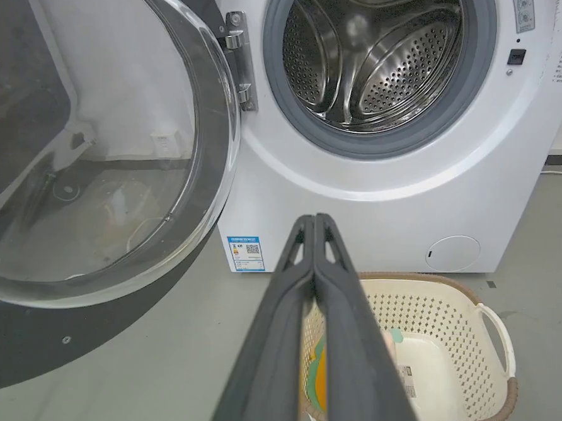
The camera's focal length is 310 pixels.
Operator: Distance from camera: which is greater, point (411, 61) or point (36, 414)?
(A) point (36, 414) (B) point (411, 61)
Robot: (B)
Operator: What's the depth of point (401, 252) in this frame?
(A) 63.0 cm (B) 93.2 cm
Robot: (A)
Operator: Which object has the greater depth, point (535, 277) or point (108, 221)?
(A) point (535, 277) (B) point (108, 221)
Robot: (A)
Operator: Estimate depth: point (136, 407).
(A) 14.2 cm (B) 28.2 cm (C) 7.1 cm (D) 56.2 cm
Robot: (D)
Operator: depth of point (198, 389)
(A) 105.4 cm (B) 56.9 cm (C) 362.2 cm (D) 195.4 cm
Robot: (B)
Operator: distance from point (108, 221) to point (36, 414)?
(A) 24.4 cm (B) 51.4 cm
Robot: (B)
